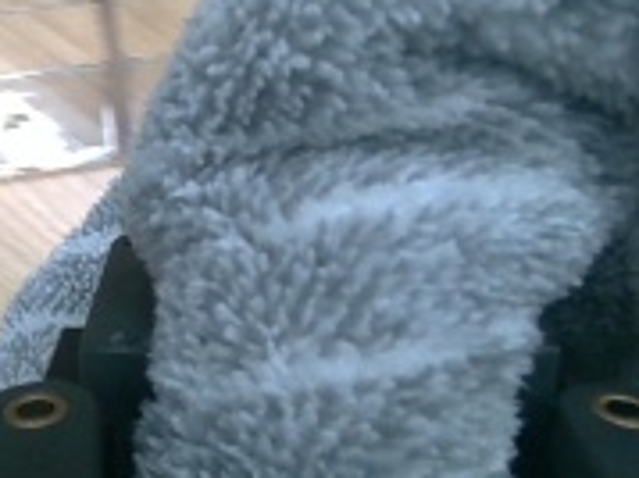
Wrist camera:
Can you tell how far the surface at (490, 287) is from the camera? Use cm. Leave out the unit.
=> 7.3
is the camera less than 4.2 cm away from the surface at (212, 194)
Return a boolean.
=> false
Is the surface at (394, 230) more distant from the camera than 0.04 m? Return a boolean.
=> true
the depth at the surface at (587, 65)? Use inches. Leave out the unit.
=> 2.9
